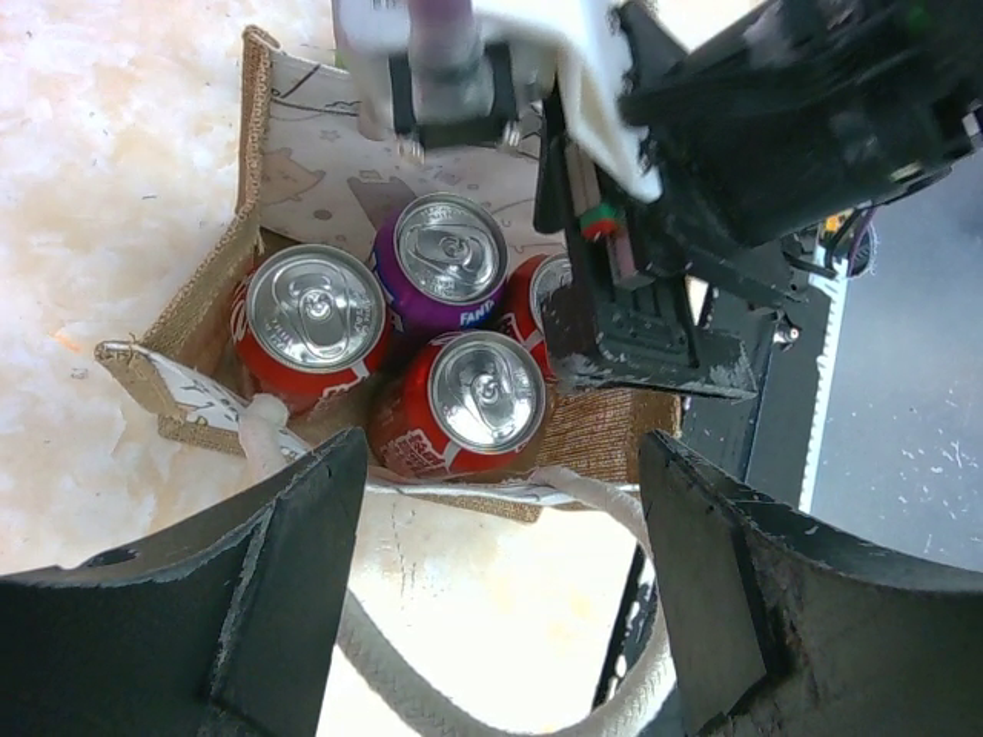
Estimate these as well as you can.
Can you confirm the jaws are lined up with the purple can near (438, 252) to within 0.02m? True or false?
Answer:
false
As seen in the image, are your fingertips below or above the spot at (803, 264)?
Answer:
below
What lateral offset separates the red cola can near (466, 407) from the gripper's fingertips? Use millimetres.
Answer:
left 15mm
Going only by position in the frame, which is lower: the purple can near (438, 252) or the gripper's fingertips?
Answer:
the gripper's fingertips
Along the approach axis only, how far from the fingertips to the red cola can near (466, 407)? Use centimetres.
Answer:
6.8cm
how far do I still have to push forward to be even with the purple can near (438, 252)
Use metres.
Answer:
0.127m
